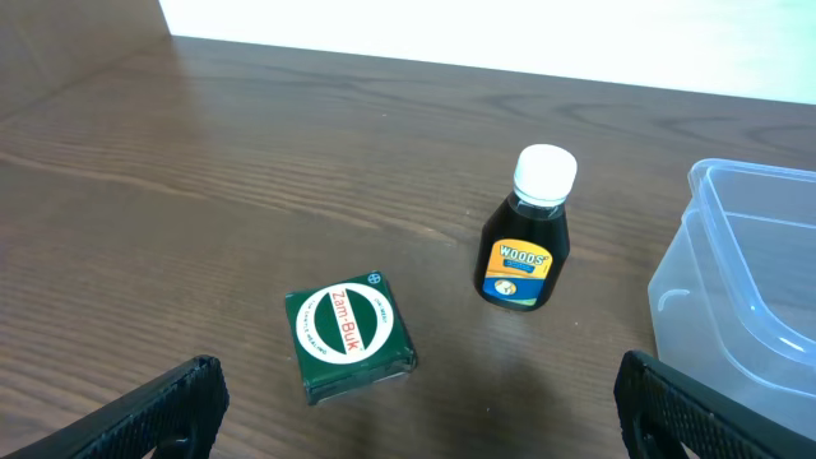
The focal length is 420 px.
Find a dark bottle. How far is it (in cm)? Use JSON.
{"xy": [525, 236], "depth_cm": 23.8}
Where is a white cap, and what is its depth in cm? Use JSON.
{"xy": [548, 166], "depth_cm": 21.5}
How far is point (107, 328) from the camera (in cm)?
26.6
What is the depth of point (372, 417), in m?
0.228
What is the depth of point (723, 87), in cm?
52.6
